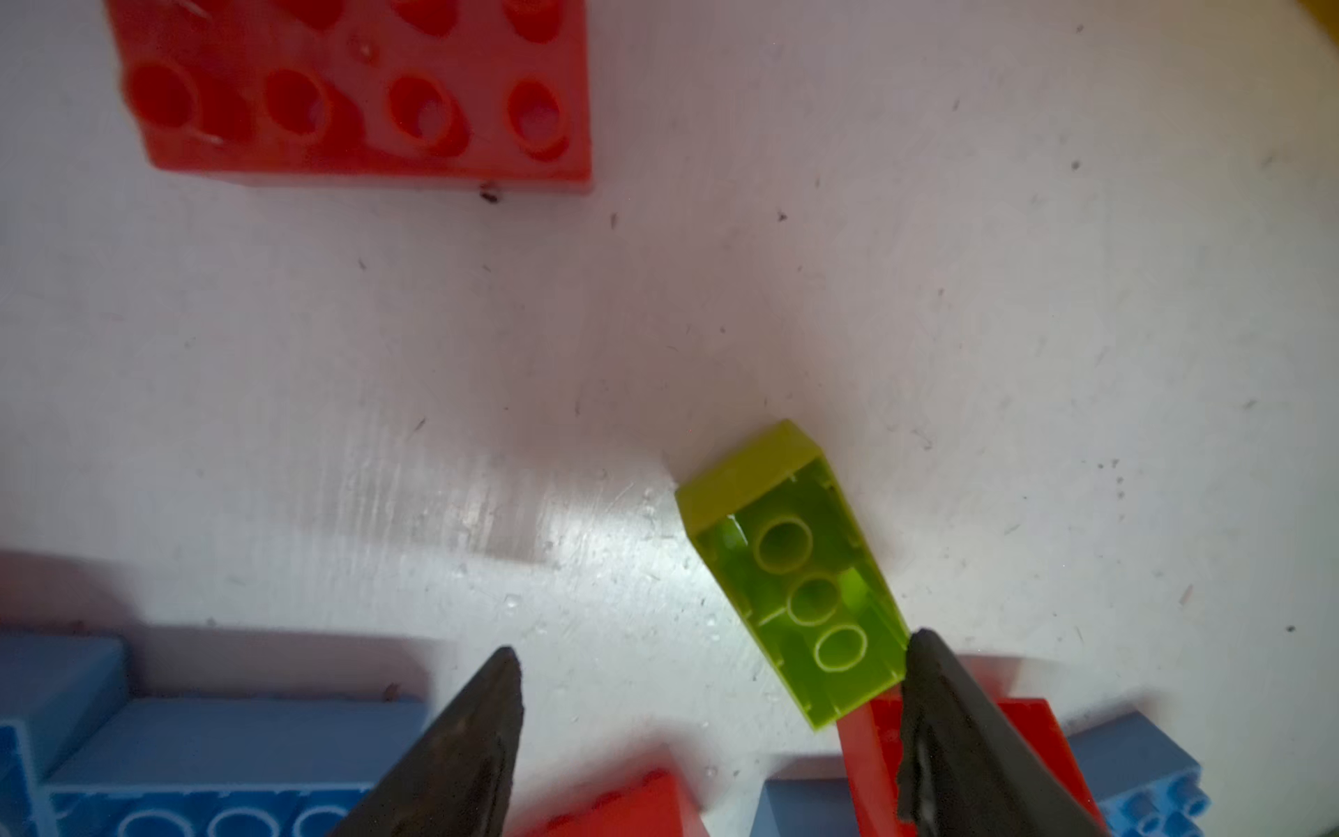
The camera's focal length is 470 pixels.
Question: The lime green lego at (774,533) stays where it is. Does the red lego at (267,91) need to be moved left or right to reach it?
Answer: right

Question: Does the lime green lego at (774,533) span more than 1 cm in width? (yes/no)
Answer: yes

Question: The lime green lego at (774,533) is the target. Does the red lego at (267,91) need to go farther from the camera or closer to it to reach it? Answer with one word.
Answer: farther

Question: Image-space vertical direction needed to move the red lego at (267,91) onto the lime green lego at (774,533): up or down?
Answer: down

